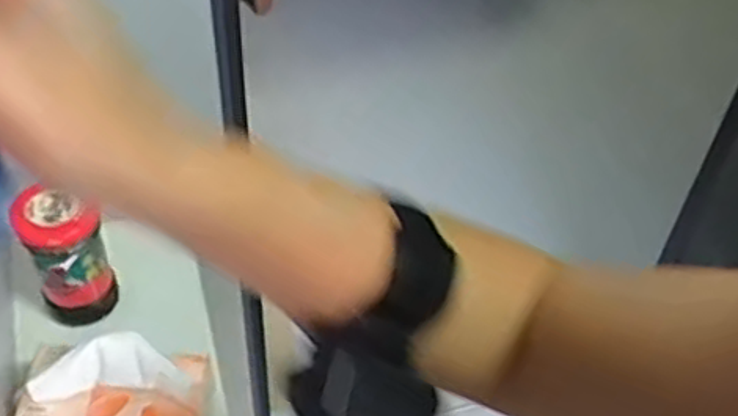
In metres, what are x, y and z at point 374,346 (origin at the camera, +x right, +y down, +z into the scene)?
(0.002, 0.053, 0.335)

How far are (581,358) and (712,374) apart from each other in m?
0.06

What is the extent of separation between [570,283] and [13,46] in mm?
237

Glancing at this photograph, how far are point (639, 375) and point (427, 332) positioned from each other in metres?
0.09

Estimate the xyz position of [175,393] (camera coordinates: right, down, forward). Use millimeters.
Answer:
(-139, 134, 632)

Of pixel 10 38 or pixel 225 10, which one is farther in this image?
pixel 225 10

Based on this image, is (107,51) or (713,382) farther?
(713,382)

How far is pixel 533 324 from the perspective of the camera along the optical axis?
0.37 metres

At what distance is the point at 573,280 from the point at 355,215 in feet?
0.35

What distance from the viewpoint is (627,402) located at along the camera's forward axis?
0.35 meters

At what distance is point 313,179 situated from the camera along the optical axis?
12.62 inches

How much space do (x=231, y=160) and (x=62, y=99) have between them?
64 mm

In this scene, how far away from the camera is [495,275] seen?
1.200 feet

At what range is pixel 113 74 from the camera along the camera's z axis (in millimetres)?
251

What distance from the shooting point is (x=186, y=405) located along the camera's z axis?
0.63 meters

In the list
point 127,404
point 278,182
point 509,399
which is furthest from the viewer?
point 127,404

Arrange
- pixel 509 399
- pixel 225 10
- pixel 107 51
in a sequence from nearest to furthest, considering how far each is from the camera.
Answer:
pixel 107 51
pixel 509 399
pixel 225 10

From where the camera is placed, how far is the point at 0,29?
0.22 m

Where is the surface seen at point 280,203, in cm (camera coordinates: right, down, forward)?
(-3.0, -0.1, 30.0)

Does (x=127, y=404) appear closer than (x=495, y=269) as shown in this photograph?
No

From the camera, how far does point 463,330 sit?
0.36 meters

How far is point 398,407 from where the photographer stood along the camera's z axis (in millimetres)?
346

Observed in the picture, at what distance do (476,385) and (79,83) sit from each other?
22.2 cm
